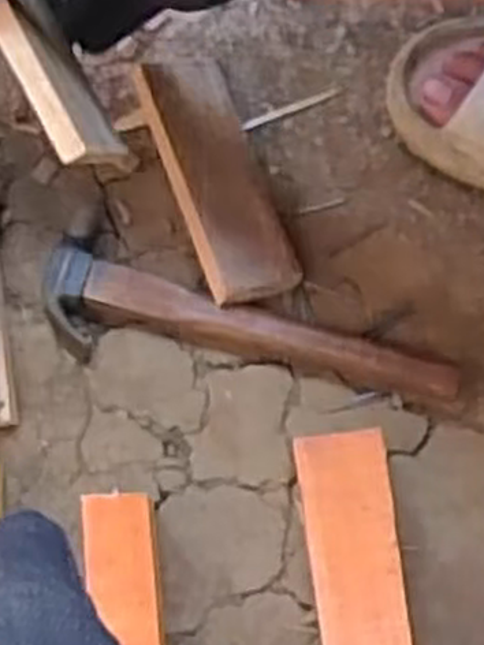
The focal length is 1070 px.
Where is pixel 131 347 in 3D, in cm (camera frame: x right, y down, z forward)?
(-7.3, 1.7, 71.5)

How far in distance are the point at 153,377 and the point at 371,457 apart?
15.7 centimetres

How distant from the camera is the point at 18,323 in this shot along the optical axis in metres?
0.726

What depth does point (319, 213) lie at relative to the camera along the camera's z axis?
0.744m

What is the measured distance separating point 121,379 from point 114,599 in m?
0.156

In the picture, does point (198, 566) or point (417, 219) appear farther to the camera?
point (417, 219)

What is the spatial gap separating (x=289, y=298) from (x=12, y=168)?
0.214 m

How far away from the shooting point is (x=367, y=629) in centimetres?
61.7

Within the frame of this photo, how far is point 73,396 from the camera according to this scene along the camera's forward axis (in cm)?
71.0

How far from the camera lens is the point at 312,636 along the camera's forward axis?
657 mm

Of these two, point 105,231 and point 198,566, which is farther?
point 105,231

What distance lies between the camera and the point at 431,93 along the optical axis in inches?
28.48

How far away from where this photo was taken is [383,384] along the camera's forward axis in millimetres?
693

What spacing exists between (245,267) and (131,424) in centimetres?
12.7

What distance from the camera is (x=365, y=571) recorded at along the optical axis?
627mm

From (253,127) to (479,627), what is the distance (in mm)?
371

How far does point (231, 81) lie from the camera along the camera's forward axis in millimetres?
776

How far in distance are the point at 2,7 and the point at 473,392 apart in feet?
1.223

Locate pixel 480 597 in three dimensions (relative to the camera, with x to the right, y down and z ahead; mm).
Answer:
(152, 175, 662)

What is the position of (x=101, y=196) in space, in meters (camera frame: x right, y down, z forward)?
(-0.097, -0.087, 0.753)
